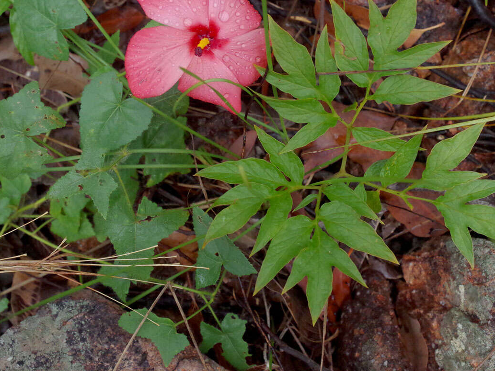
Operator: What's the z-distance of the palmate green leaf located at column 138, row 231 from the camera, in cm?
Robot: ~34.5 cm.
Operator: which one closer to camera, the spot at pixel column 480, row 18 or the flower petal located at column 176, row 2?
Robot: The flower petal located at column 176, row 2.
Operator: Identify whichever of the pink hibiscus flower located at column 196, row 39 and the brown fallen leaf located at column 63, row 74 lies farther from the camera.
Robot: The brown fallen leaf.
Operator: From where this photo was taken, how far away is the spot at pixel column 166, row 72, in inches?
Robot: ~12.9 in.
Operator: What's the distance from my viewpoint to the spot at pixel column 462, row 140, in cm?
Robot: ~29.7 cm.
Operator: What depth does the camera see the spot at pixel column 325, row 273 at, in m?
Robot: ~0.284 m.
